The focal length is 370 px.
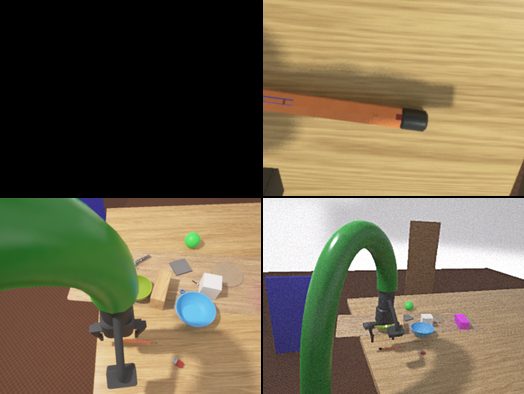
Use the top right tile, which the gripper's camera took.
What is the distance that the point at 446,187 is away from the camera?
18.4 cm

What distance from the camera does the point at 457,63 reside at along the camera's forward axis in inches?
5.63

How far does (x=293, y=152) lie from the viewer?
0.168 meters

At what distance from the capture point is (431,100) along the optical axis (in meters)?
0.153

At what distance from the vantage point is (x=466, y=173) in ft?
0.587

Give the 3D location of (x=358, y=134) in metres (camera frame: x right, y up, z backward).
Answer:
(-0.015, -0.016, -0.163)

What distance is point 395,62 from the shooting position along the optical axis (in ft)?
0.467

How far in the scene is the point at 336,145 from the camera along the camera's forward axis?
166 millimetres

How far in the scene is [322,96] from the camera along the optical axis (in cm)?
15.1

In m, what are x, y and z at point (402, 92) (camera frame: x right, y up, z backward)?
(0.003, 0.002, -0.150)

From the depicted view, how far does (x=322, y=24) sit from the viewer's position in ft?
0.435

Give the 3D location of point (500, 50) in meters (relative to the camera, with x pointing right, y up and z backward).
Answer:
(0.040, 0.018, -0.140)

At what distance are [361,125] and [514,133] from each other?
67 mm
